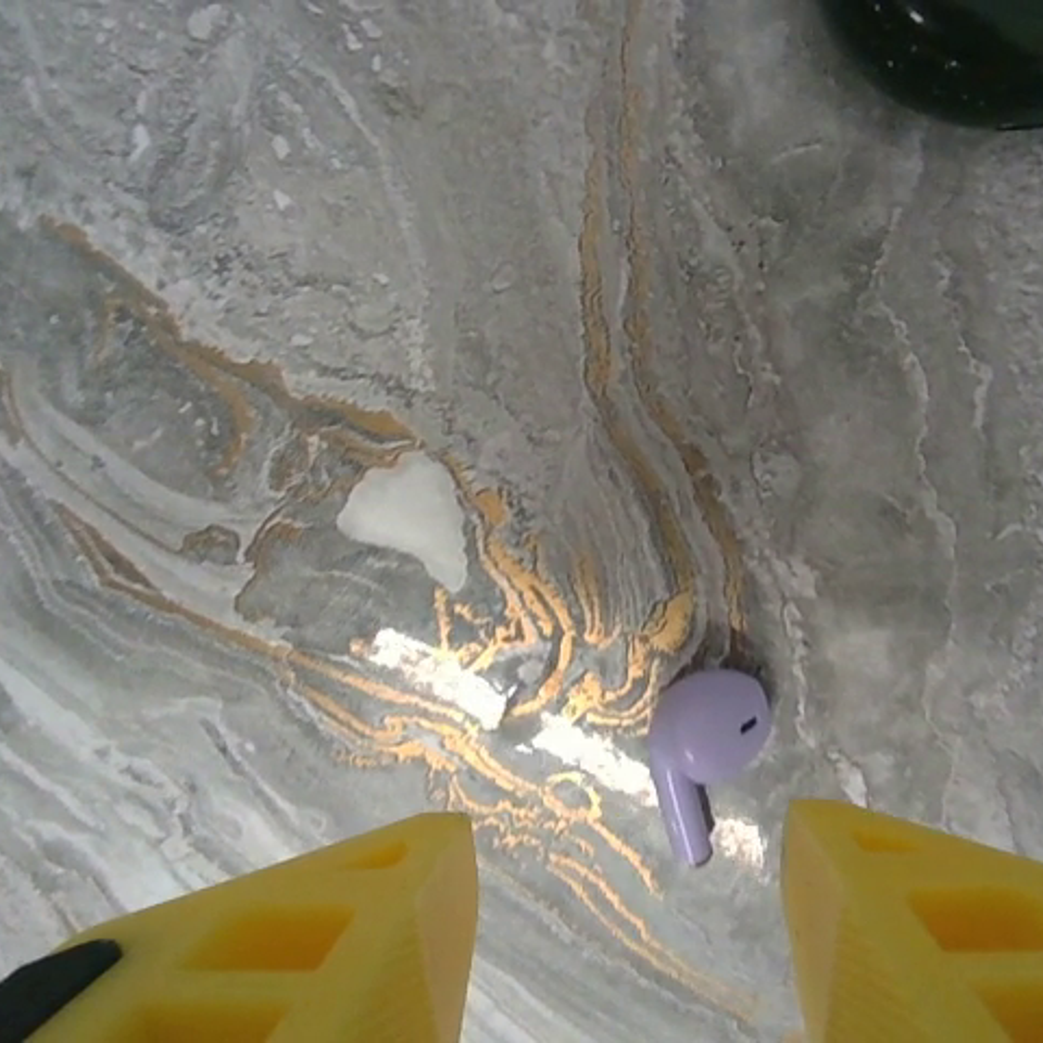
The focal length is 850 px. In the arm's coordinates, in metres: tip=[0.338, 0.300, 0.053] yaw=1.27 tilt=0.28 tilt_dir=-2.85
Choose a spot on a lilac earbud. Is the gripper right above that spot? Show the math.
Lilac earbud: pixel (709, 729)
Where the gripper would land: (659, 721)
Offset right in the image ≈ 0.007 m
Offset up in the image ≈ 0.000 m
Image right, in the arm's axes = (cos(yaw), sin(yaw)) = (cos(1.27), sin(1.27)) = (0.296, 0.955)
Image up, in the arm's axes = (-sin(yaw), cos(yaw)) = (-0.955, 0.296)
Move = offset right × image right + offset up × image up = 0.007 × (0.296, 0.955) + 0.000 × (-0.955, 0.296) = (0.002, 0.007) m
Goal = tip + move = (0.338, 0.300) + (0.002, 0.007) = (0.340, 0.307) m
Distance to move = √(0.002² + 0.007²) = 0.007 m
Lined up (within 0.02 m)? 0.007 < 0.02, so yes
